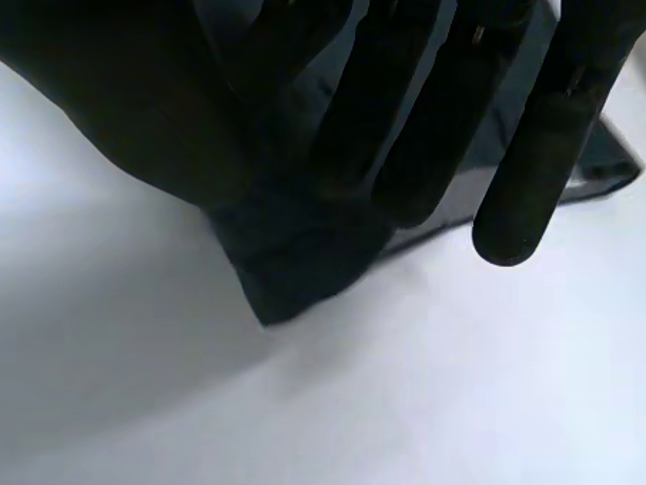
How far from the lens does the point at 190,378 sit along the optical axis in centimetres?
19.2

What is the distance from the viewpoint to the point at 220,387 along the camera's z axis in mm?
197

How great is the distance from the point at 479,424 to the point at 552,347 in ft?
0.275

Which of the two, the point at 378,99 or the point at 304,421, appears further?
the point at 304,421

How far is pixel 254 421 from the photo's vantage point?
199mm

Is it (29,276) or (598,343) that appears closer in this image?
(29,276)

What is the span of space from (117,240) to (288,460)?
9.8 centimetres

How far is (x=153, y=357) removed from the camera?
187 mm

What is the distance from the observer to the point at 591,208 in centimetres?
42.7

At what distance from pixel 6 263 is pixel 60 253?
1.6 centimetres

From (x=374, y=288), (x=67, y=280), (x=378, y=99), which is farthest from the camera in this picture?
(x=374, y=288)

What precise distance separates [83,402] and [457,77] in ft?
0.466

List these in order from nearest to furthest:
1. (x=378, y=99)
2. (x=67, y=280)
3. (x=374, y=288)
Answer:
1. (x=378, y=99)
2. (x=67, y=280)
3. (x=374, y=288)

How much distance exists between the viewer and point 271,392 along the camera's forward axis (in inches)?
8.17

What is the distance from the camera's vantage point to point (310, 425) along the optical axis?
0.211 m

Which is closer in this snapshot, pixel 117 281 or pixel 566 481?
pixel 117 281

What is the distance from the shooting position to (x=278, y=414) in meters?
0.206

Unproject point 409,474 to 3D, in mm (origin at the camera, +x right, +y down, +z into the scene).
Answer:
(35, 94, 227)

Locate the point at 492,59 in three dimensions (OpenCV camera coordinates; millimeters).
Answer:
(39, -42, 129)

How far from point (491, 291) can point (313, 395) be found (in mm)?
134

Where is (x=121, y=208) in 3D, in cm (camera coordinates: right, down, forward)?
(-7.1, -1.2, 19.9)

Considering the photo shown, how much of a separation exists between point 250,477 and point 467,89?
143 millimetres

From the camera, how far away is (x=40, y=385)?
16.7 centimetres
